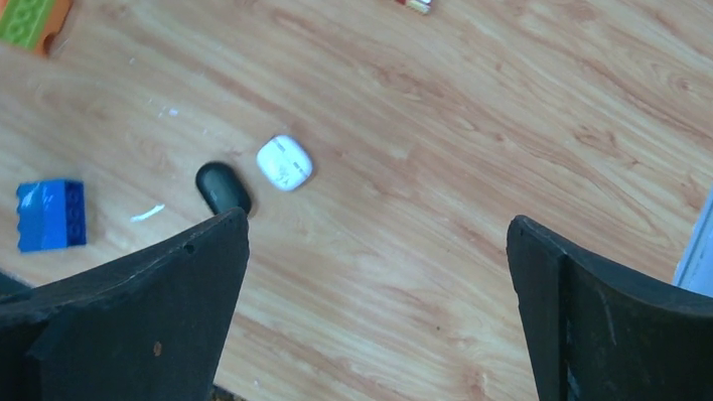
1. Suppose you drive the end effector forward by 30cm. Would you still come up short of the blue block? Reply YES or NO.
NO
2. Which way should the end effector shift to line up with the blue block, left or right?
left
